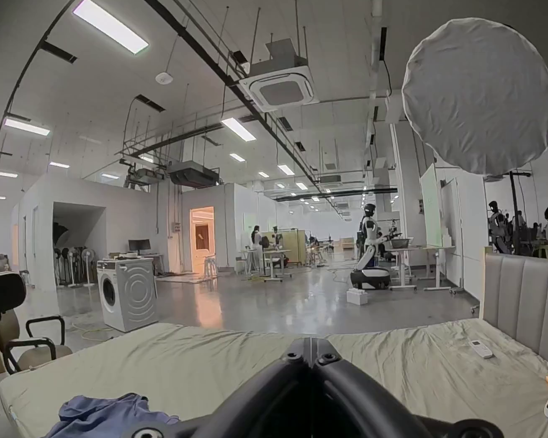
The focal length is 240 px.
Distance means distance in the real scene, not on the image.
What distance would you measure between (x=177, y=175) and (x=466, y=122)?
24.843 ft

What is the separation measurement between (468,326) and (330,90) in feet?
21.860

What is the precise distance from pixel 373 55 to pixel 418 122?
3721 mm

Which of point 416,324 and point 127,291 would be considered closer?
point 416,324

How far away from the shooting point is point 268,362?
0.829 meters

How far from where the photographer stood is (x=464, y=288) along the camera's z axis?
252.9 centimetres

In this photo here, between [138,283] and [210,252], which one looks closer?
[138,283]

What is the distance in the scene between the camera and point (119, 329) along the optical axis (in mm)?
2289

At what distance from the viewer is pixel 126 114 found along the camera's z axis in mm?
6331

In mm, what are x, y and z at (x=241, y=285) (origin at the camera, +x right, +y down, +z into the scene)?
(-806, 1566, 5504)

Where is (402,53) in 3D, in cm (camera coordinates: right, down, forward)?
(274.4, -393.1, 408.3)

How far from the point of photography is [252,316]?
10.103ft

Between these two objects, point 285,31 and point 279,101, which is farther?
point 285,31

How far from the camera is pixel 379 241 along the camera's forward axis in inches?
150.73

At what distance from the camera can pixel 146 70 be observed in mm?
4733

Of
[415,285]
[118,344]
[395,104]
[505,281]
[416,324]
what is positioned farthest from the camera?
[395,104]

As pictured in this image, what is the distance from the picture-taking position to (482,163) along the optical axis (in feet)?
2.967

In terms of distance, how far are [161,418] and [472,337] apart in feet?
3.903

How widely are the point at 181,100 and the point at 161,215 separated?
3.782 m

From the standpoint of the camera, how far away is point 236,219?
7614 millimetres

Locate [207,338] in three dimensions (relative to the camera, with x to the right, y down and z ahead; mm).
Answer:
(-368, 613, 1118)

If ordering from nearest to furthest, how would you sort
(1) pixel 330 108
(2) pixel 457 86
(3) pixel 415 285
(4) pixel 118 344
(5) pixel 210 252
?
(2) pixel 457 86
(4) pixel 118 344
(3) pixel 415 285
(1) pixel 330 108
(5) pixel 210 252

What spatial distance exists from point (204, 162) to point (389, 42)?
692.9 cm
